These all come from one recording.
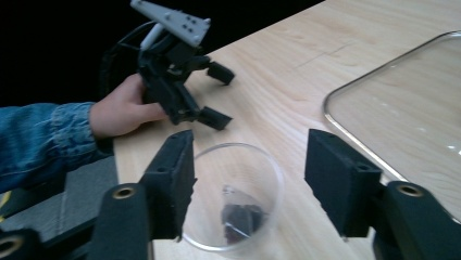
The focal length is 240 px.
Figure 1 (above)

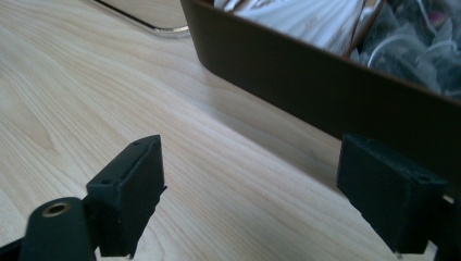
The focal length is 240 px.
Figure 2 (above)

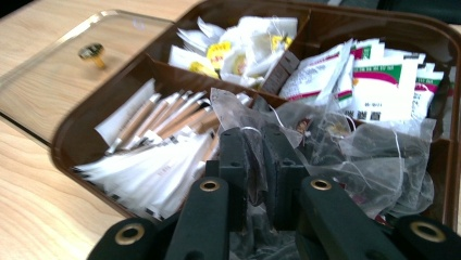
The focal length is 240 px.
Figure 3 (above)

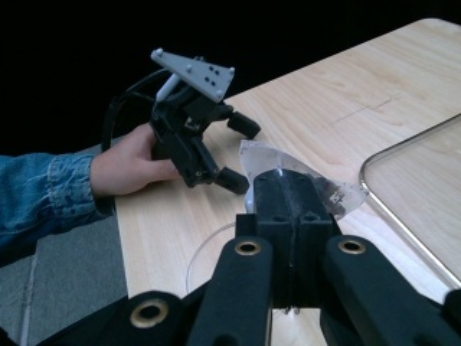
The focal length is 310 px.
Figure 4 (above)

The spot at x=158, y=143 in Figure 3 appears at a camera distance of 0.187 m.
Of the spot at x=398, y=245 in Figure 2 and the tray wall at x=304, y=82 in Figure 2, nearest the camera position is the spot at x=398, y=245 in Figure 2.
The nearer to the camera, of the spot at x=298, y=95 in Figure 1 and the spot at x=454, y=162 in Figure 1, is the spot at x=454, y=162 in Figure 1.
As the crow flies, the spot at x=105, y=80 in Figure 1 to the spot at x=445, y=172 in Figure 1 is 0.396 m.
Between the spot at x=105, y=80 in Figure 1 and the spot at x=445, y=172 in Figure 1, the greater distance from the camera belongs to the spot at x=105, y=80 in Figure 1.
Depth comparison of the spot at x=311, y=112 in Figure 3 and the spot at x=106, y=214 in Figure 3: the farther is the spot at x=106, y=214 in Figure 3.
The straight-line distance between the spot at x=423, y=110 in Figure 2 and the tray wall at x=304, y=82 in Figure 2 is 0.054 m.
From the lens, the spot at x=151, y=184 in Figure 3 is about 0.160 m away.
